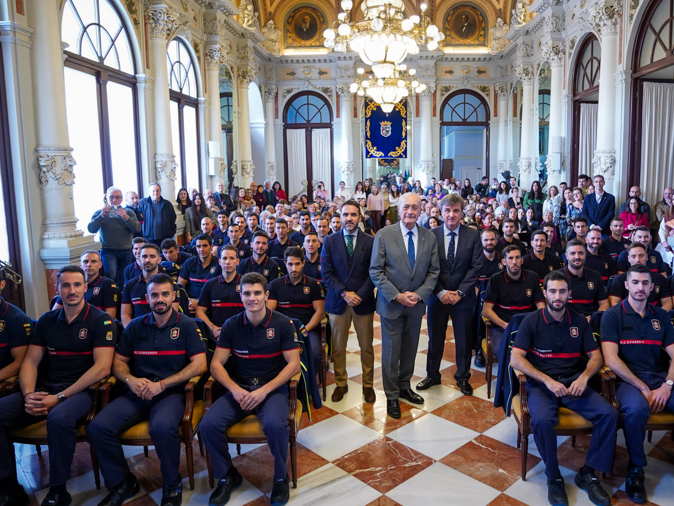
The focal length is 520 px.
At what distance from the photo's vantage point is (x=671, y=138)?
7.69 m

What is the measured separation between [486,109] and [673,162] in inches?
395

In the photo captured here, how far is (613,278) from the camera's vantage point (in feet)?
13.4

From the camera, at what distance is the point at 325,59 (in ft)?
55.8

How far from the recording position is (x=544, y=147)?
605 inches

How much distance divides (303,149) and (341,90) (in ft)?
7.86

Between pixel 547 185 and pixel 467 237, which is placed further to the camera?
pixel 547 185

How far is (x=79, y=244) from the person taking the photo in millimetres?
6363

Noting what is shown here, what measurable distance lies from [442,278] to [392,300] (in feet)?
1.79

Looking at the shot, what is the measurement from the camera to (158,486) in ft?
10.5

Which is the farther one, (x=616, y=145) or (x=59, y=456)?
(x=616, y=145)

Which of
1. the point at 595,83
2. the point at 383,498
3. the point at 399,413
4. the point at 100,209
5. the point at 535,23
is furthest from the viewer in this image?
the point at 535,23

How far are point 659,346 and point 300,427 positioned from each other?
2.40 meters

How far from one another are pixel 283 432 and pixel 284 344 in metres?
0.51

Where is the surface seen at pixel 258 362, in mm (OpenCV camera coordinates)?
(-451, 651, 3201)

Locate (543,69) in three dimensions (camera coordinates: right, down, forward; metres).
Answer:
(5.45, -4.84, 13.13)

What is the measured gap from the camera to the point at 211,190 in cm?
1179

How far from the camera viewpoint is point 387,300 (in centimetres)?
388

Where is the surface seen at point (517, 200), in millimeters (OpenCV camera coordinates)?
(4019, -1154, 11140)

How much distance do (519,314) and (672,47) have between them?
223 inches

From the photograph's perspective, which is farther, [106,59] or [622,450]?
[106,59]

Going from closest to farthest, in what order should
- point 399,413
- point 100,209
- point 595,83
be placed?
point 399,413 < point 100,209 < point 595,83

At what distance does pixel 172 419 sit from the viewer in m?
2.96
